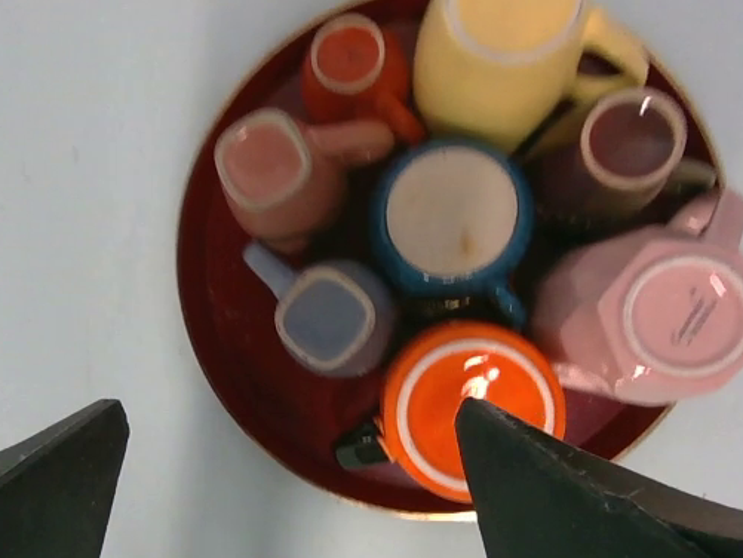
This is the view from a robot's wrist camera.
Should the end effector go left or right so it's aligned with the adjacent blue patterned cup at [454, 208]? right
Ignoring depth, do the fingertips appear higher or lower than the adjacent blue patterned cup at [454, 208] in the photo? lower
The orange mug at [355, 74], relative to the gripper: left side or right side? right
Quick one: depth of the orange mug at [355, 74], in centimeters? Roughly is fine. 29 centimeters
